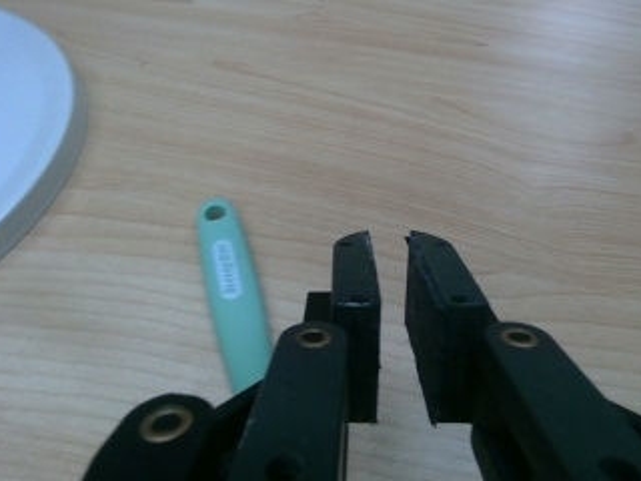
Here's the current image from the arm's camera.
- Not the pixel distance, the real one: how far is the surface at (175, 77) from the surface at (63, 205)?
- Approx. 8.7 centimeters
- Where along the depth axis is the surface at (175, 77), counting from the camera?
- Approx. 22.5 centimeters
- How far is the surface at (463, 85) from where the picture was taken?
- Approx. 22.3 centimeters
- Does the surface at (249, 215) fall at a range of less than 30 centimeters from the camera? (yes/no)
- Yes
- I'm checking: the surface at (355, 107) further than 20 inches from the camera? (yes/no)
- No
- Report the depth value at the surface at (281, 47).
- Approx. 24.0 centimeters
